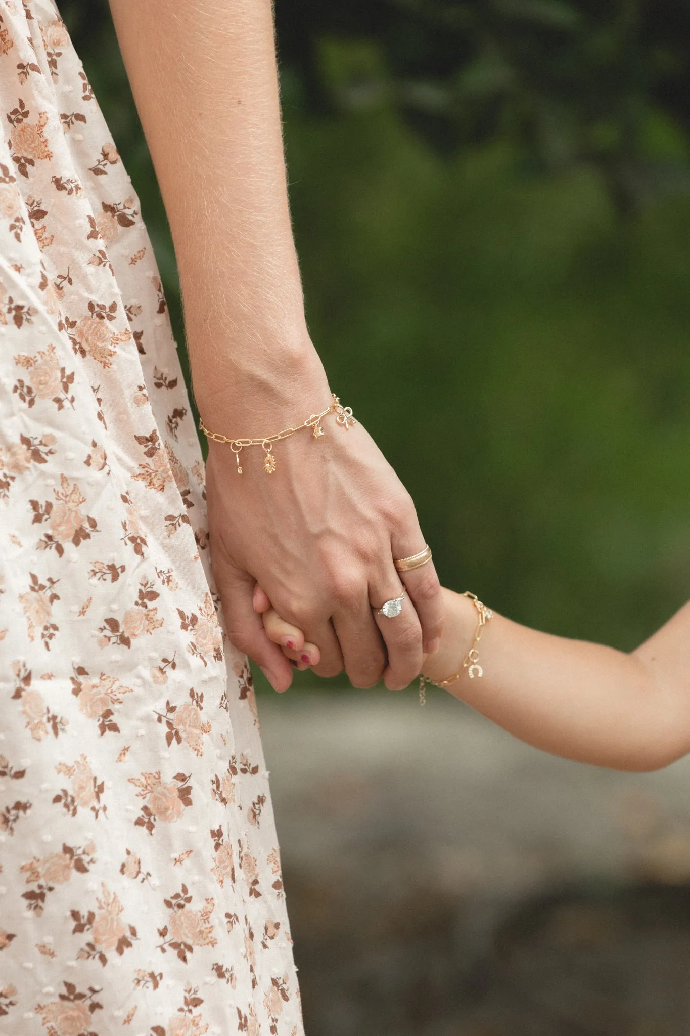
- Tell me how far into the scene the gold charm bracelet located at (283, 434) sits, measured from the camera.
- approx. 26.5 inches
